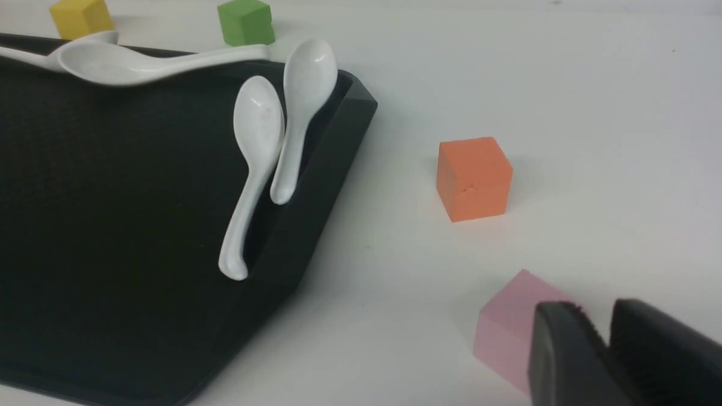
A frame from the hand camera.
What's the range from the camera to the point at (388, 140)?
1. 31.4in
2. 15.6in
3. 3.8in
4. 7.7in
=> 2
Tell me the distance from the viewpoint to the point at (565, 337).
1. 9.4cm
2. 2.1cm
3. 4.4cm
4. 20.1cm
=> 1
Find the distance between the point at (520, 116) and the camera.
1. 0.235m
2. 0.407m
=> 2
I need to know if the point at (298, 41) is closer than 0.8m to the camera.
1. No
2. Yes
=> 2
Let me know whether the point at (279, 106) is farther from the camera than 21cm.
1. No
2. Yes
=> 2
